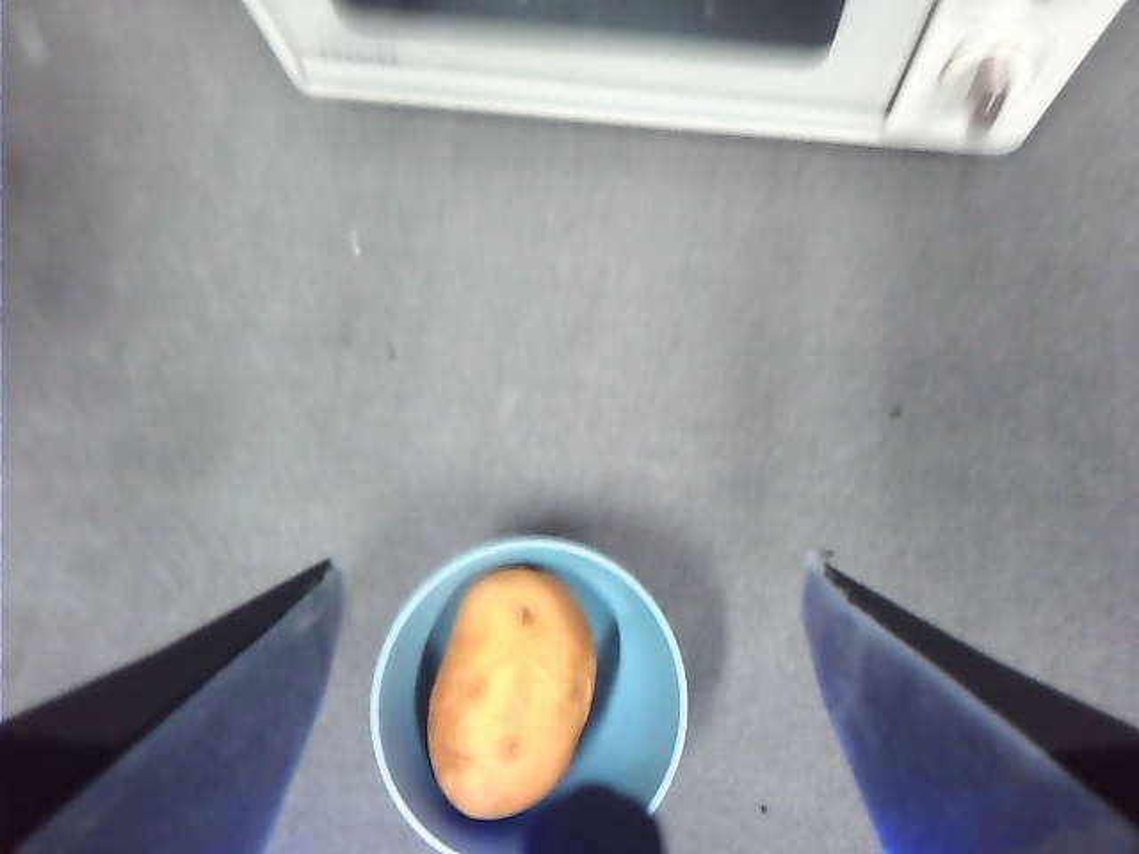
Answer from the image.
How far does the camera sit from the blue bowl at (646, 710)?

32.3 cm

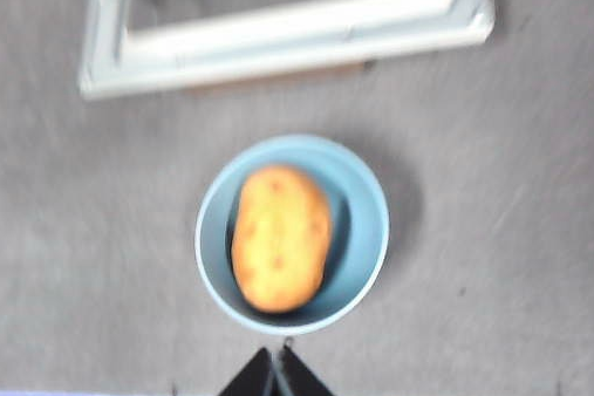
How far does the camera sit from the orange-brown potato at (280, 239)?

30.5 cm

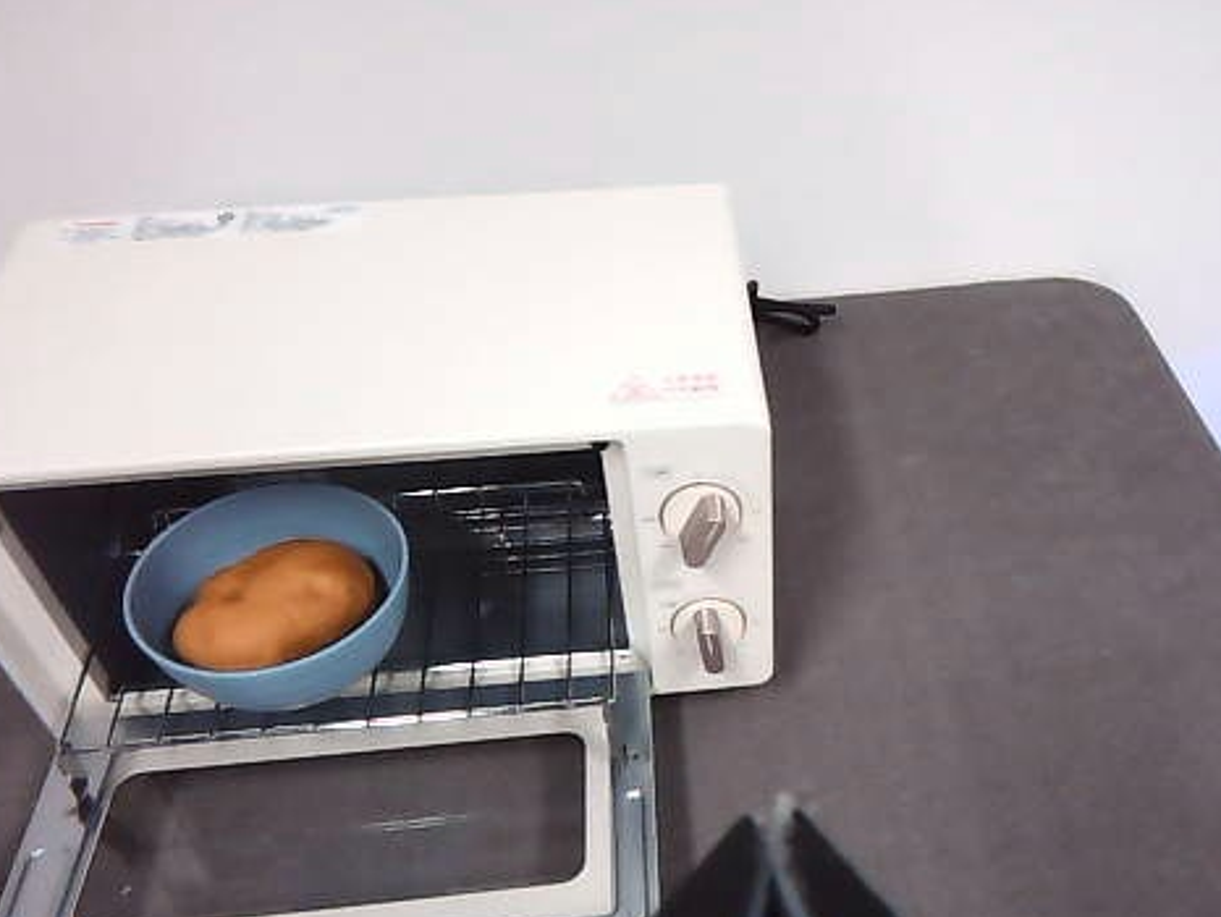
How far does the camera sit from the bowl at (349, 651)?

51.4 cm

